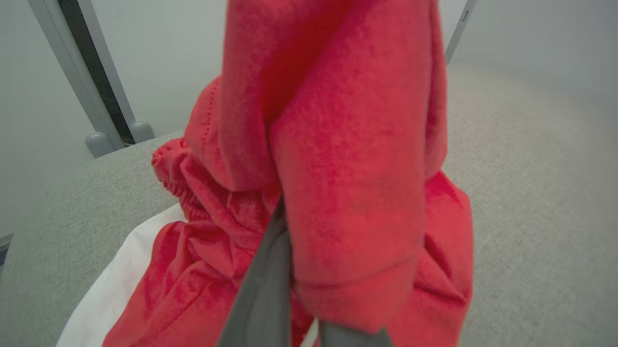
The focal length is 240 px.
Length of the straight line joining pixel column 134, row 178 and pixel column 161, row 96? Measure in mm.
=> 345 millimeters
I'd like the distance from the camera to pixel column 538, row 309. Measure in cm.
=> 15.5 centimeters
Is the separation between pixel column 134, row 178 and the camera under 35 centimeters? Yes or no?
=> yes
